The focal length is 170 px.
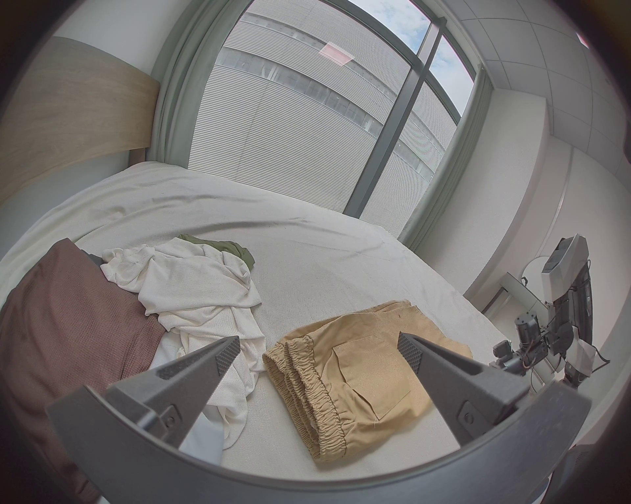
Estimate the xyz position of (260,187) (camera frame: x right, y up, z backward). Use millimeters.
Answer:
(-389, 468, -1140)

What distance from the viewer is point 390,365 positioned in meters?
0.25

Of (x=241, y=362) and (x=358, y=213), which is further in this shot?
(x=358, y=213)

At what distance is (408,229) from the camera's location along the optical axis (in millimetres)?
1689

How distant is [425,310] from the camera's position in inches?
19.85

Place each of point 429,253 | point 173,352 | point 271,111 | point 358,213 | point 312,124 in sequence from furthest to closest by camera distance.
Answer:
point 429,253 → point 358,213 → point 312,124 → point 271,111 → point 173,352

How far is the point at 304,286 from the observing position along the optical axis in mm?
386

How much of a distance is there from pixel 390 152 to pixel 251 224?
4.336ft

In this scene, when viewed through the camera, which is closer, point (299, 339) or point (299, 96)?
point (299, 339)

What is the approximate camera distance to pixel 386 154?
122.3 cm

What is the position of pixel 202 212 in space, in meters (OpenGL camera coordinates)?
(-0.349, 0.126, -0.465)

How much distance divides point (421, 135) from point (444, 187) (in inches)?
24.86

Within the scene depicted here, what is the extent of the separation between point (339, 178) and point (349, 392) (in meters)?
1.43

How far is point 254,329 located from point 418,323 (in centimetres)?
44.6

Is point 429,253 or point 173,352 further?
point 429,253

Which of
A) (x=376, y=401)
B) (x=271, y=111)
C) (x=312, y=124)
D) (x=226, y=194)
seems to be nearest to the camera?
(x=376, y=401)

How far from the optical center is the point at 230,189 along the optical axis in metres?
0.76

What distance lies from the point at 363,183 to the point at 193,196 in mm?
1293

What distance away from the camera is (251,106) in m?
0.83

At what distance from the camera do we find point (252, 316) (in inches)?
9.72

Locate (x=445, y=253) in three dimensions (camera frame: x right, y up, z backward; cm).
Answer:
(149.3, -1.2, -164.4)

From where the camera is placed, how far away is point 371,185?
4.422ft

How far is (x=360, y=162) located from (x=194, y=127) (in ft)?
4.13
